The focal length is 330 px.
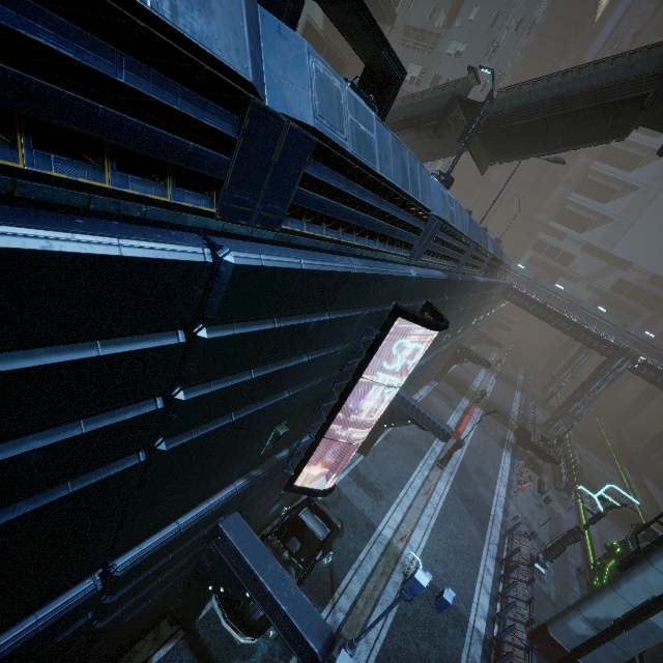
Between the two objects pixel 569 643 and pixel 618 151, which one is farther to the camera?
pixel 618 151

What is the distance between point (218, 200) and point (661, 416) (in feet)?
344

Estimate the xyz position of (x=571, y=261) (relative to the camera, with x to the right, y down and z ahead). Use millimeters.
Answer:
(47747, -13922, 66000)

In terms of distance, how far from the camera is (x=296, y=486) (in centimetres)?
1002

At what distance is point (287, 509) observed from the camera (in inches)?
532

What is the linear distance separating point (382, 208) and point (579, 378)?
90.2 meters

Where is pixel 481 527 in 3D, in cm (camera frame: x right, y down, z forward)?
(881, 1156, 1952)

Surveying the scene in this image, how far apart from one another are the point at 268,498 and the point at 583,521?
29514mm

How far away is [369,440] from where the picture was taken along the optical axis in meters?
19.7

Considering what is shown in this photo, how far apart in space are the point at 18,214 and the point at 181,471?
15.5 feet

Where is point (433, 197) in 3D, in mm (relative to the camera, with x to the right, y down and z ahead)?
(2669, -3509, 8672)

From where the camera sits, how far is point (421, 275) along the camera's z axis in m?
8.84

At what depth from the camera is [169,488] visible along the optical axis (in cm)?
563

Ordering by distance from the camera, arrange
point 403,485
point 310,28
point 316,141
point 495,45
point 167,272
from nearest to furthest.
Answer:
point 167,272, point 316,141, point 403,485, point 310,28, point 495,45

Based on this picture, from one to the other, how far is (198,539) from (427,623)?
1138cm

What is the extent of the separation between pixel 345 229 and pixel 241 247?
8.06 feet

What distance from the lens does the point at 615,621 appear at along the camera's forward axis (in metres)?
13.1

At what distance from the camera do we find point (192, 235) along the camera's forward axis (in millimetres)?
3232

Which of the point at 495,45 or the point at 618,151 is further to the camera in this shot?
the point at 618,151

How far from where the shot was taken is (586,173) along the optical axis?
65.0 meters

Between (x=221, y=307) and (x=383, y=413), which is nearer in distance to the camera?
(x=221, y=307)

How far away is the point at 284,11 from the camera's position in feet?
16.5

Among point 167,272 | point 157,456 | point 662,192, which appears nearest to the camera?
point 167,272
